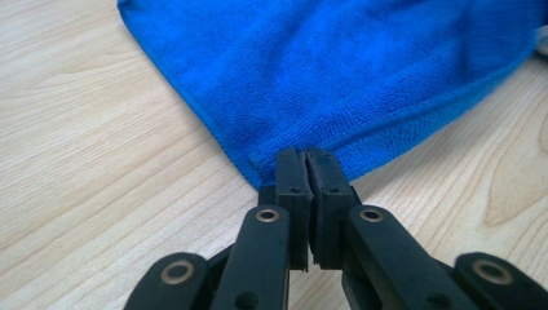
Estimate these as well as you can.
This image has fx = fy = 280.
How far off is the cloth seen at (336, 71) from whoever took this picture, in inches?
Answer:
6.7 inches.
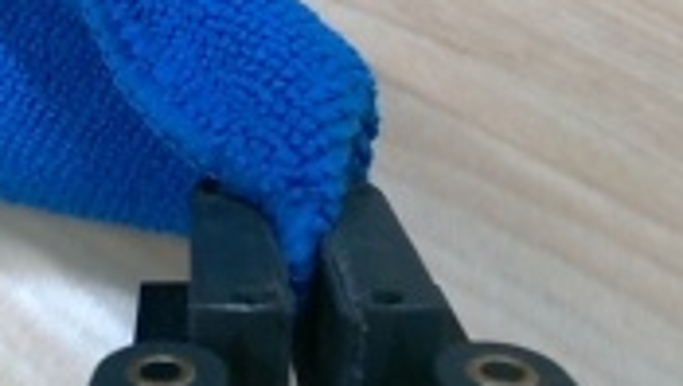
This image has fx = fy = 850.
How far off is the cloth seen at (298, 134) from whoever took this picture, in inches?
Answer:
3.8 inches.
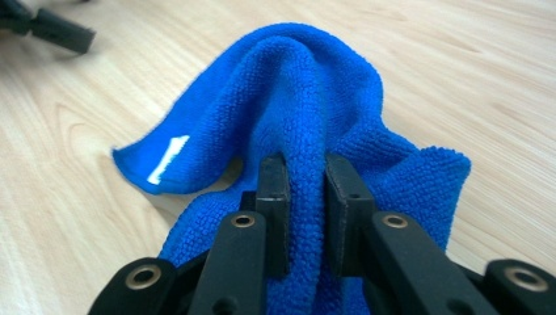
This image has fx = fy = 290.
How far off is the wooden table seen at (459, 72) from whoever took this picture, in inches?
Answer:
9.1 inches.
